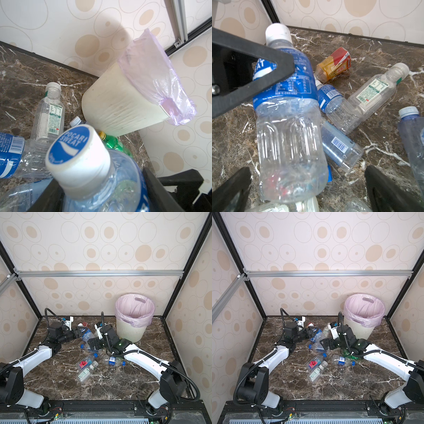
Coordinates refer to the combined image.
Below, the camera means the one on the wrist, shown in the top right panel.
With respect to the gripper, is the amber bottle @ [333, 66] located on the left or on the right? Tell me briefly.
Right, I think.

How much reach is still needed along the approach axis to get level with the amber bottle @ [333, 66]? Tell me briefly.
Roughly 29.4 cm ahead of the tips.

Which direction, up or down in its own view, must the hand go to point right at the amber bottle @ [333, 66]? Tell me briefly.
Up.

